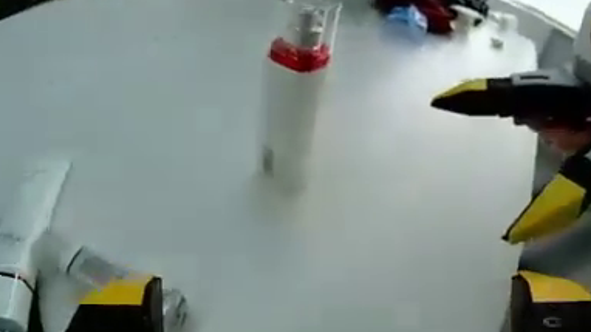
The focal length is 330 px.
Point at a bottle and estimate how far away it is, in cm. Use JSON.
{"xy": [300, 54], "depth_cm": 22.1}
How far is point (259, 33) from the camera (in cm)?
59.7
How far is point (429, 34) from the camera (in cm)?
87.9
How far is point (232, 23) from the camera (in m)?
0.62
